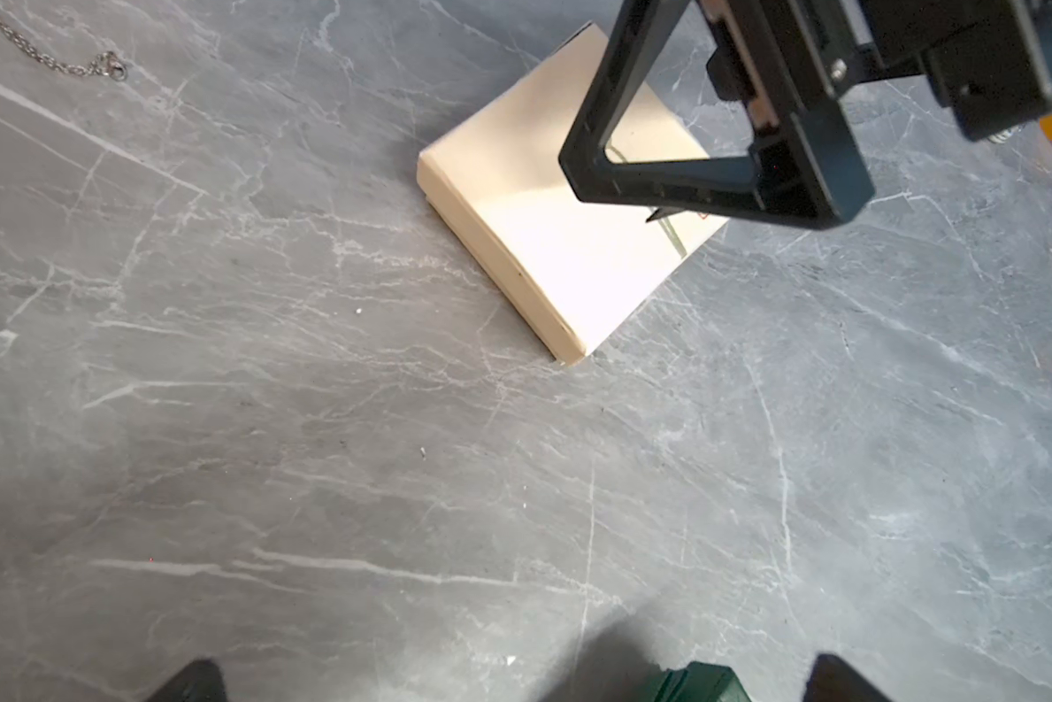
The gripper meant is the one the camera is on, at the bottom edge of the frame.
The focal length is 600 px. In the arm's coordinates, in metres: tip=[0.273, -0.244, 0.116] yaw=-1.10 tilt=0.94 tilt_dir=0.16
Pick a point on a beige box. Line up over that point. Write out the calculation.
Beige box: at (569, 257)
Where the gripper would land: (390, 660)
Error right in the image: about 0.044 m
Error up in the image: about 0.119 m
Image right, in the arm's axes = (cos(yaw), sin(yaw)) = (cos(-1.10), sin(-1.10)) = (0.454, -0.891)
Image up, in the arm's axes = (-sin(yaw), cos(yaw)) = (0.891, 0.454)
Move = error right * image right + error up * image up = 0.044 * (0.454, -0.891) + 0.119 * (0.891, 0.454) = (0.126, 0.015) m
New position = tip + move = (0.273, -0.244) + (0.126, 0.015) = (0.399, -0.229) m
Length of the move = sqrt(0.126^2 + 0.015^2) = 0.127 m
Already lined up (within 0.02 m)? 0.127 >= 0.02, so no
